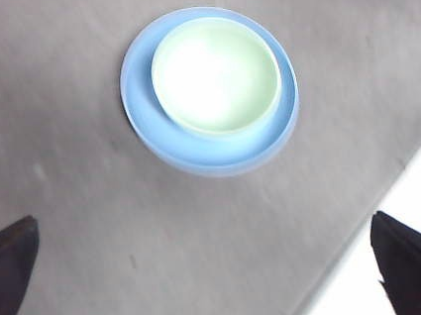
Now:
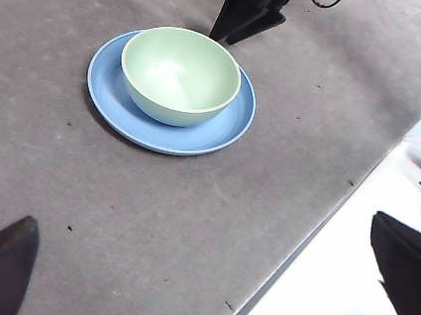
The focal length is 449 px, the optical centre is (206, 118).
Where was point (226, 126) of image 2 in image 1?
[268, 120]
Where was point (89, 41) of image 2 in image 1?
[116, 34]
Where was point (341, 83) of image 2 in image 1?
[393, 31]
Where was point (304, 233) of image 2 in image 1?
[352, 228]
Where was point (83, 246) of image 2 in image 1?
[148, 274]
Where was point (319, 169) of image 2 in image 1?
[367, 151]
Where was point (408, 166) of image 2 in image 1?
out of view
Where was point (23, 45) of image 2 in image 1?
[52, 55]
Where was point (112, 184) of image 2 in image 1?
[164, 206]
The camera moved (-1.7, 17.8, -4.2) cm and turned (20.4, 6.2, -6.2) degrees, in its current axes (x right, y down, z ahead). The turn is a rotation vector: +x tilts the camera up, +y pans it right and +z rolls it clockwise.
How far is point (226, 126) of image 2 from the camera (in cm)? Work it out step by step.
Match in image 1: (268, 120)
Lens distortion: small
Corrected for the turn = (268, 120) rotated by (-20.4, -6.2, 6.2) degrees = (212, 291)
Shift in y = 291 - 126 = 165 px
Pixels from centre = 291 - 118 = 173 px
Depth = (focal length * move down - pixels from centre * move ahead) / shift = (449 * 17.8 - 173 * (-4.2)) / 165 = (7992.2 - (-726.6)) / 165 = 8718.8 / 165 = 52.8 cm
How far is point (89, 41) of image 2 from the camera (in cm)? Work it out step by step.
Match in image 1: (116, 34)
Lens distortion: small
Corrected for the turn = (116, 34) rotated by (-20.4, -6.2, 6.2) degrees = (66, 183)
Shift in y = 183 - 41 = 142 px
Pixels from centre = 183 - 118 = 65 px
Depth = (focal length * move down - pixels from centre * move ahead) / shift = (449 * 17.8 - 65 * (-4.2)) / 142 = (7992.2 - (-273)) / 142 = 8265.2 / 142 = 58.2 cm
